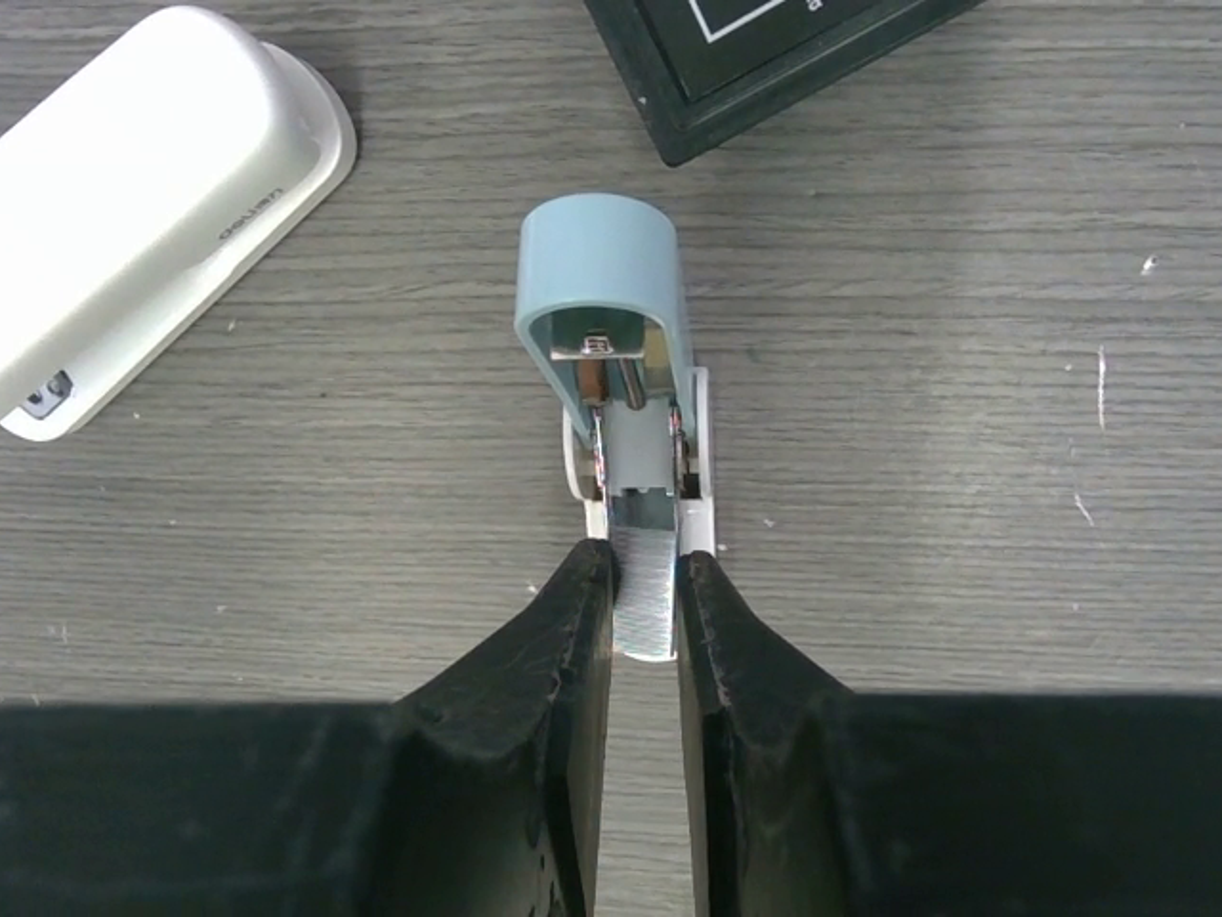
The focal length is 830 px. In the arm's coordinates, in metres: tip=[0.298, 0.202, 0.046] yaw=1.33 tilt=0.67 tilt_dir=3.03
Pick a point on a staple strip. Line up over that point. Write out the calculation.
Staple strip: at (642, 612)
Where the gripper would land: (649, 552)
Offset right in the image ~ -0.002 m
Offset up in the image ~ -0.013 m
Image right, in the arm's axes = (cos(yaw), sin(yaw)) = (cos(1.33), sin(1.33)) = (0.238, 0.971)
Image up, in the arm's axes = (-sin(yaw), cos(yaw)) = (-0.971, 0.238)
Move = offset right * image right + offset up * image up = -0.002 * (0.238, 0.971) + (-0.013) * (-0.971, 0.238) = (0.012, -0.005) m
Goal = tip + move = (0.298, 0.202) + (0.012, -0.005) = (0.310, 0.197) m
Length of the move = sqrt(0.012**2 + (-0.005)**2) = 0.013 m
Lined up before the move (within 0.02 m)? 0.013 < 0.02, so yes
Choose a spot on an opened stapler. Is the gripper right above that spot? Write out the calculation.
Opened stapler: at (604, 285)
Where the gripper would land: (649, 552)
Offset right in the image ~ -0.001 m
Offset up in the image ~ 0.049 m
Image right, in the arm's axes = (cos(yaw), sin(yaw)) = (cos(1.33), sin(1.33)) = (0.238, 0.971)
Image up, in the arm's axes = (-sin(yaw), cos(yaw)) = (-0.971, 0.238)
Move = offset right * image right + offset up * image up = -0.001 * (0.238, 0.971) + 0.049 * (-0.971, 0.238) = (-0.048, 0.011) m
Goal = tip + move = (0.298, 0.202) + (-0.048, 0.011) = (0.250, 0.213) m
Length of the move = sqrt((-0.048)**2 + 0.011**2) = 0.049 m
Lined up (within 0.02 m)? 0.049 >= 0.02, so no
